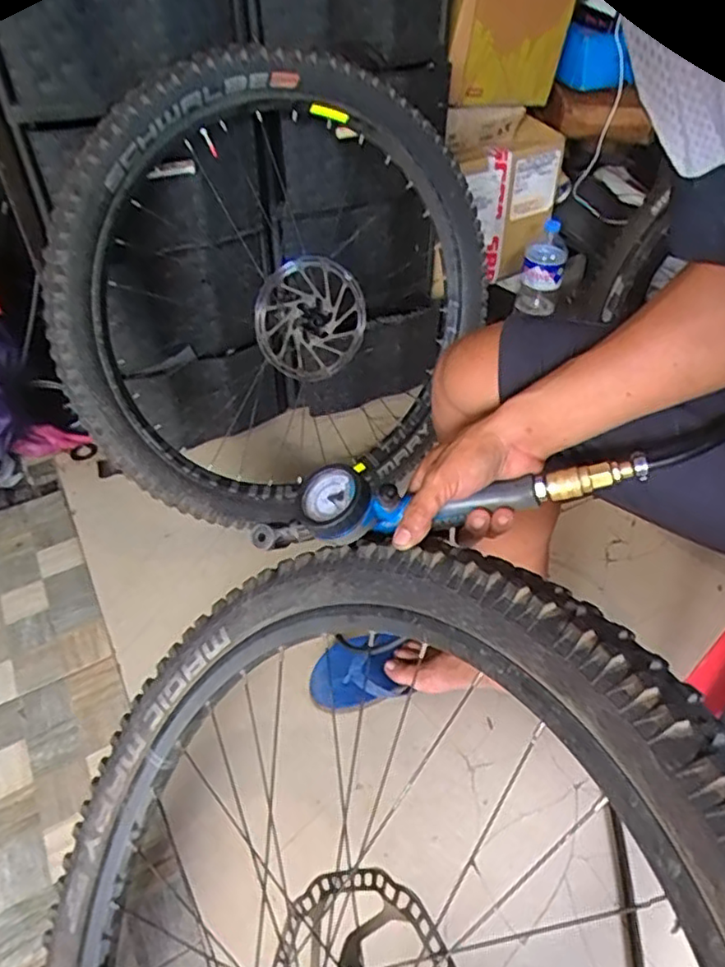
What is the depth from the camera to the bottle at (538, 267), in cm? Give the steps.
Edges: (555, 218), (532, 315)
Actual span across the view ≈ 21.2 cm
Apparent span = √((555 - 532)² + (315 - 218)²) = 100 px
Focal length ≈ 640 px
Depth = focal length × actual span / apparent span = 640 × 21.2 / 100 = 135.7 cm
